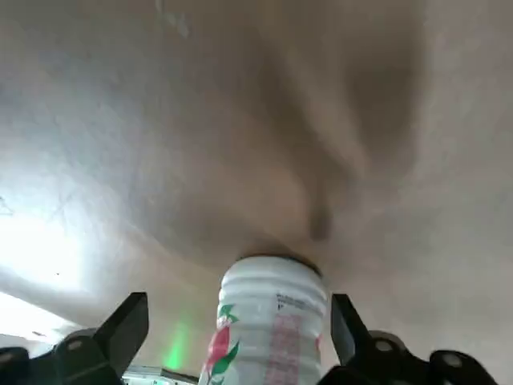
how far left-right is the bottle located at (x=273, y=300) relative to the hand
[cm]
right: 1.6
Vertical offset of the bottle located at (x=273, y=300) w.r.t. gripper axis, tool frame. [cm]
down: 0.3
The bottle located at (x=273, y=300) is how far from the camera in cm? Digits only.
15.9
